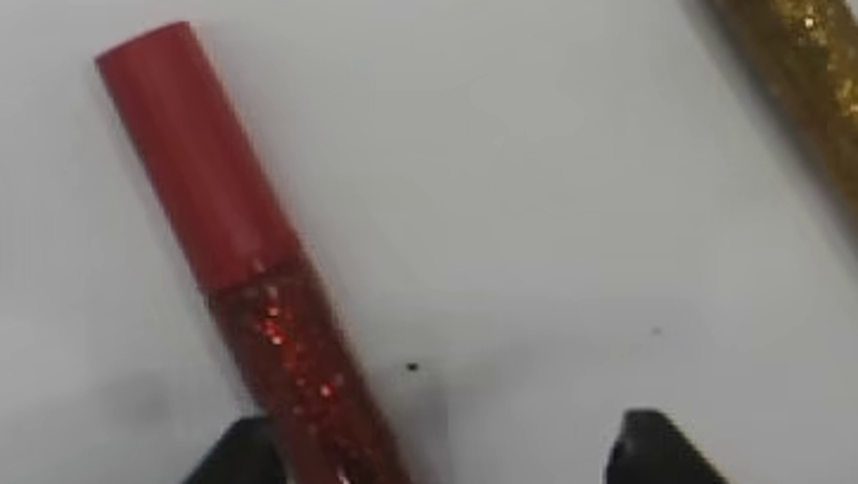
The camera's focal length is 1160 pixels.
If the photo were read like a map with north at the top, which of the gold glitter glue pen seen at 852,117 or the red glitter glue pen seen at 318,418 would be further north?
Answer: the gold glitter glue pen
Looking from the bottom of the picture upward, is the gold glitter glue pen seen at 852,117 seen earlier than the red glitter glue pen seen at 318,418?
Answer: no
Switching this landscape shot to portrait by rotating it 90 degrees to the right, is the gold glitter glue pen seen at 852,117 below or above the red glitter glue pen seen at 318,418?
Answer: below
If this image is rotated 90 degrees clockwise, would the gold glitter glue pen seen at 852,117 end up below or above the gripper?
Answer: below
